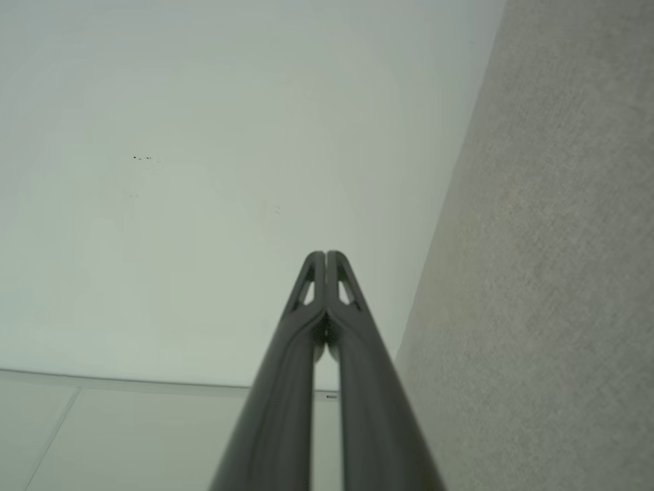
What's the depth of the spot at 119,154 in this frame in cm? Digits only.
60.6
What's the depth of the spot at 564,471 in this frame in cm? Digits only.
18.5
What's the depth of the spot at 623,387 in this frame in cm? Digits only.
15.2
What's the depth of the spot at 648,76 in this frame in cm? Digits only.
14.5
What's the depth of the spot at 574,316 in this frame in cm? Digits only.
18.2
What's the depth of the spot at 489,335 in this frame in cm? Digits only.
27.0
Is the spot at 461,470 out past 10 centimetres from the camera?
Yes.
